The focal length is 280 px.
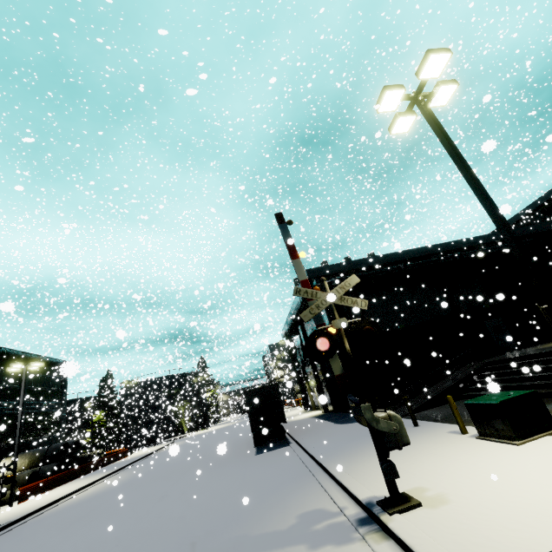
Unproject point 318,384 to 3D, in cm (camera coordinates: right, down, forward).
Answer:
(421, 1084, 2769)

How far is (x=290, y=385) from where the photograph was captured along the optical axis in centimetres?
650

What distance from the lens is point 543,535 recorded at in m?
3.84

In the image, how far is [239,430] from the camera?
36379 millimetres

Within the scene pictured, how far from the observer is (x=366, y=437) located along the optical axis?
40.8 feet

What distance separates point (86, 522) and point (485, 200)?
61.1 ft

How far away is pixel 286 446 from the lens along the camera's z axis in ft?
54.7

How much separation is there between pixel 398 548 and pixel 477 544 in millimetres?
1303

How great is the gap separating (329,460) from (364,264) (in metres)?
14.6

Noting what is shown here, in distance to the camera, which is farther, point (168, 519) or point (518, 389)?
point (518, 389)

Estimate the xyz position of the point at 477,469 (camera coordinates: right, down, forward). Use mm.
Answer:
(4626, 4459, 6366)

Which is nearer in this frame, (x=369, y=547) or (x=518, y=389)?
(x=369, y=547)

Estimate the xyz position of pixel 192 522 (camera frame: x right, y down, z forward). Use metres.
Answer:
(-2.58, 7.62, 8.55)

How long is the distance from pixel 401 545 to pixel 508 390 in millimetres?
12647

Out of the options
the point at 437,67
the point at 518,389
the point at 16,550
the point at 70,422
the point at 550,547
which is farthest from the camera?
the point at 70,422

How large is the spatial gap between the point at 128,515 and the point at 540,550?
13.4m

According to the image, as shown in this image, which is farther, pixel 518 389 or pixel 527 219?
pixel 527 219

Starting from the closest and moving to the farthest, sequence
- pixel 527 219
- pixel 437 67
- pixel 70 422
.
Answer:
pixel 437 67, pixel 527 219, pixel 70 422

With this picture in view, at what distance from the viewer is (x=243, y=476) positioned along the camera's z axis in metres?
12.4

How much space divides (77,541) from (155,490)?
4.89m

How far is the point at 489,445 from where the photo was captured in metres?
7.63

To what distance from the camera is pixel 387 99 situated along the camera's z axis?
325 inches

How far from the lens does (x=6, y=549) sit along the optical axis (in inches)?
422
